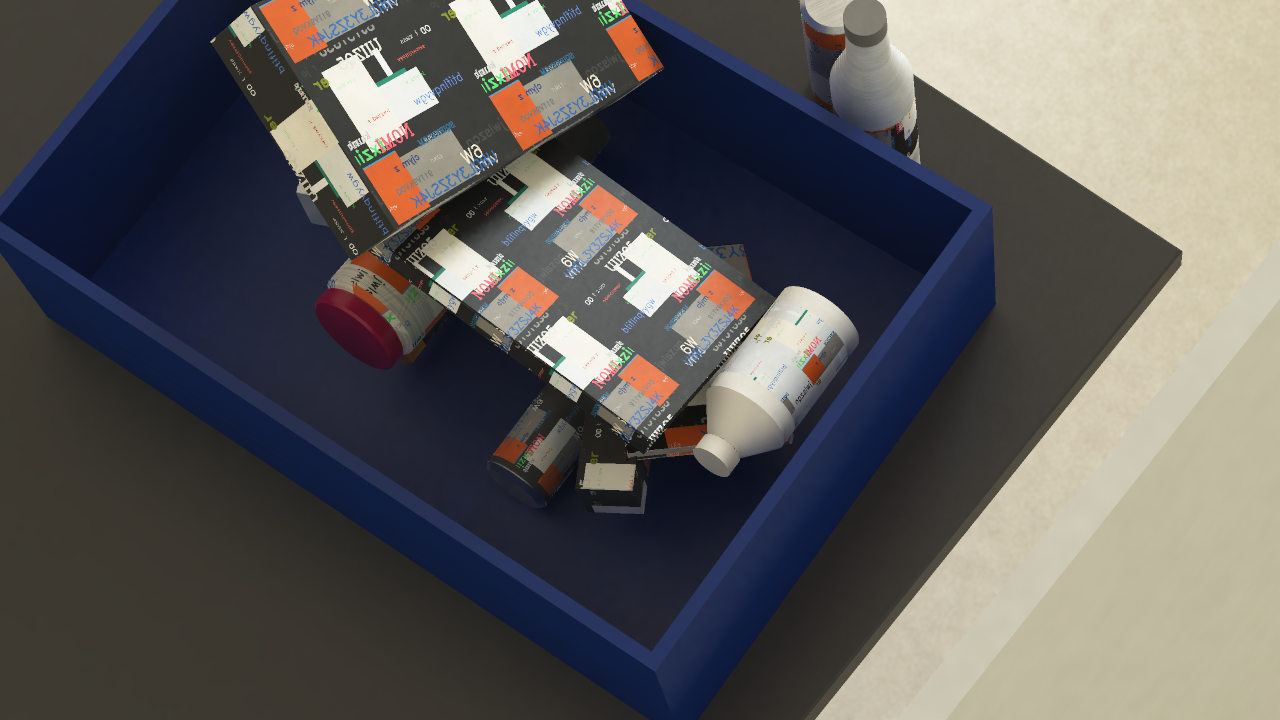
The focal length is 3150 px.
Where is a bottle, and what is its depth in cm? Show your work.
Position in the image: (774, 378)
Edge pixels: (706, 468), (831, 302)
Span in pixels = sqrt((831 - 706)^2 + (468 - 302)^2) = 208 px
Physical span: about 14.5 cm
Distance = focal length * physical span / span in pixels = 3150 * 14.5 / 208 = 219.6 cm
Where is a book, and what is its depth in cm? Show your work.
Position in the image: (583, 288)
Edge pixels: (462, 193), (711, 377)
Span in pixels = sqrt((711 - 462)^2 + (377 - 193)^2) = 310 px
Physical span: about 21.5 cm
Distance = focal length * physical span / span in pixels = 3150 * 21.5 / 310 = 218.5 cm
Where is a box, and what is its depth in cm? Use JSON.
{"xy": [423, 93], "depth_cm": 212.5}
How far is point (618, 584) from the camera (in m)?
2.270
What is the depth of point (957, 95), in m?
3.227
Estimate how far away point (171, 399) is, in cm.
236.9
